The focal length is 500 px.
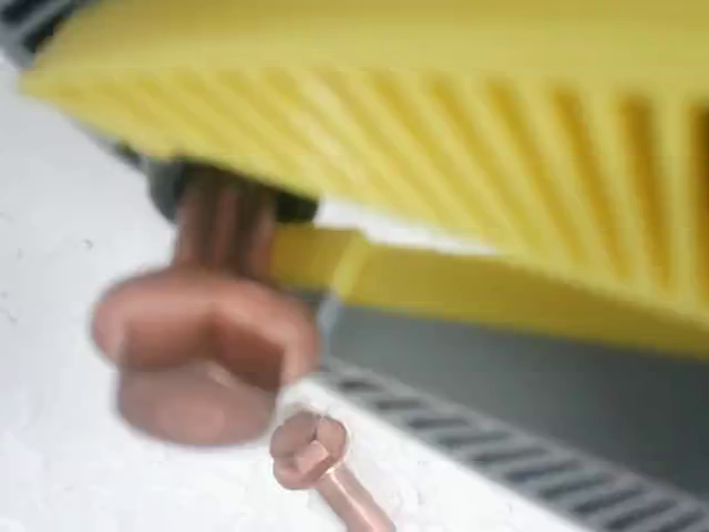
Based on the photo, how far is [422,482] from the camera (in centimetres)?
18.3

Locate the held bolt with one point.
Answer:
(205, 355)

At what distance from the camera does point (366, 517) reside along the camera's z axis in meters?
0.180

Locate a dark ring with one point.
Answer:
[164, 192]
